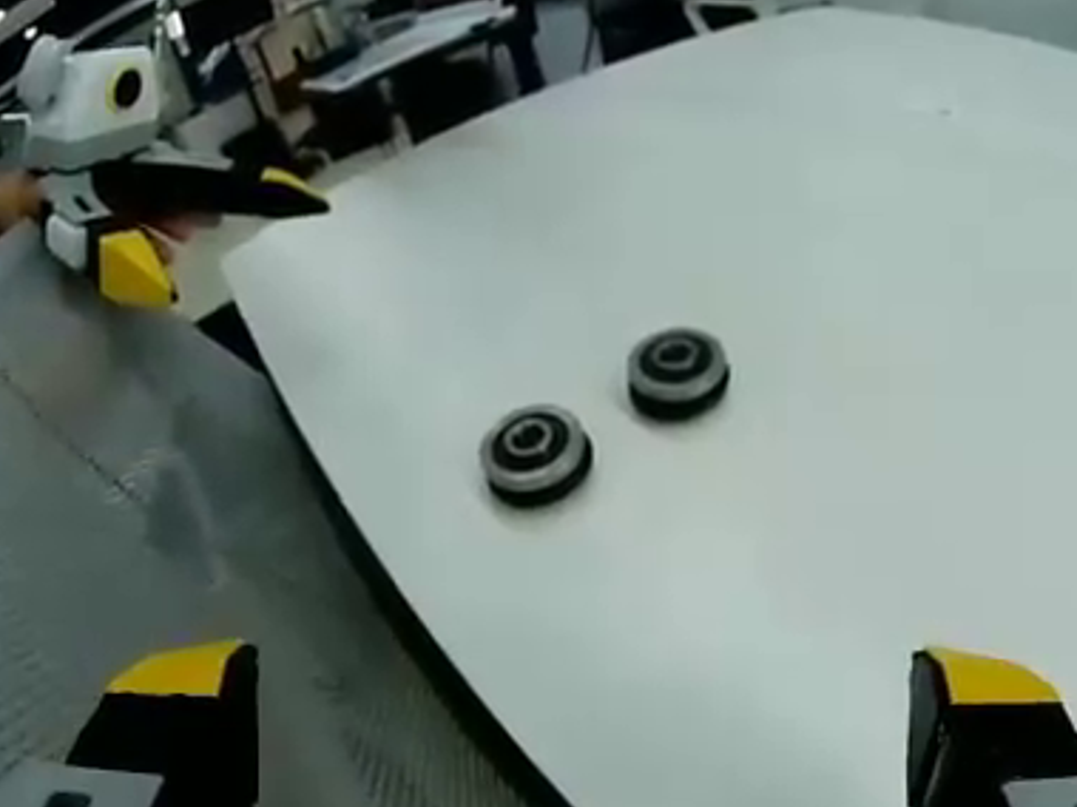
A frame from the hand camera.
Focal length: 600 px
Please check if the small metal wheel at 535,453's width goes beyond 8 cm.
No
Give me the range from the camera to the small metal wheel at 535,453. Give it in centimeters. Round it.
23 cm
